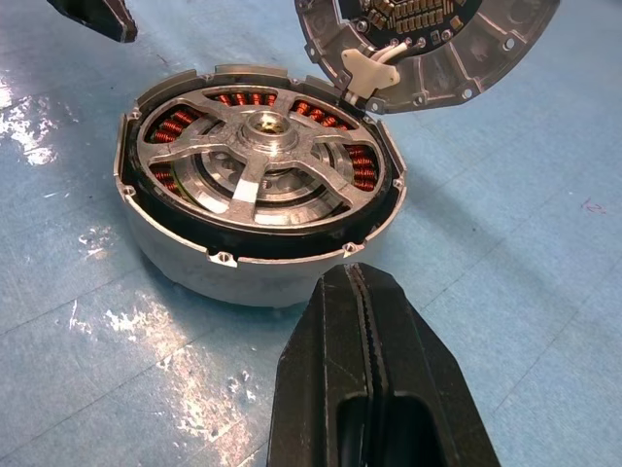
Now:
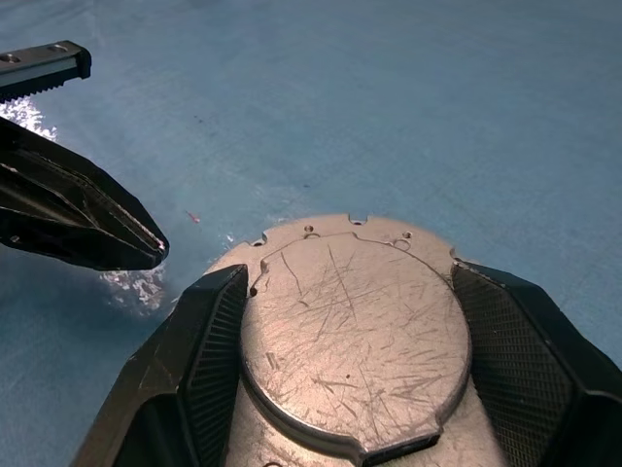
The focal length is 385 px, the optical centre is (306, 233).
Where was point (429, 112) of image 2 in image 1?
hidden
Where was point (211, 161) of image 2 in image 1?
[177, 26]
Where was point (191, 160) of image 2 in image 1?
[158, 21]
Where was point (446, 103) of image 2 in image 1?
hidden
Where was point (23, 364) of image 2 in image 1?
out of view
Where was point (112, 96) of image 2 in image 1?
out of view
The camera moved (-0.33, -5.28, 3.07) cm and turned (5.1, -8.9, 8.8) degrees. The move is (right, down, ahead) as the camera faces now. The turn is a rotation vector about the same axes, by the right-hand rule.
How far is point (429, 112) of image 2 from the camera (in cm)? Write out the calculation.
Match in image 1: hidden, so can't triangulate
Depth ≈ 25.0 cm
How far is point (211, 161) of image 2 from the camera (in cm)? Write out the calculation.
Match in image 1: (177, 26)
Lens distortion: small
Without the rotation = (177, 26) rotated by (-5.1, 8.9, -8.8) degrees = (219, 91)
Parallax in y = 91 − 161 = -70 px
Pixels from centre = 91 − 233 = -142 px
Depth = (focal length × move down − pixels from centre × move ahead) / parallax = (385 × (-5.28) − (-142) × 3.07) / (-70) = (-2032.8 − (-435.94)) / (-70) = -1596.86 / (-70) = 22.8 cm
